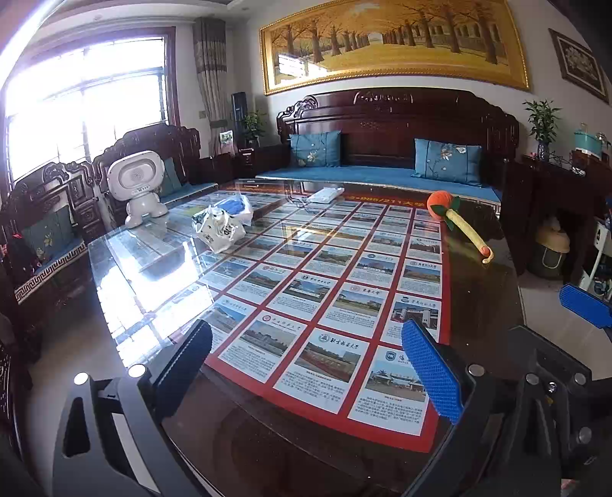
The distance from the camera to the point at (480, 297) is 287 mm.
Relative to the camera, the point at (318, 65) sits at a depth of 1625 mm.
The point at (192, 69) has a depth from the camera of 1695 mm.
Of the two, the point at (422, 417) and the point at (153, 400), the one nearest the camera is the point at (153, 400).
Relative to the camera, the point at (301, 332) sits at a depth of 283 mm.
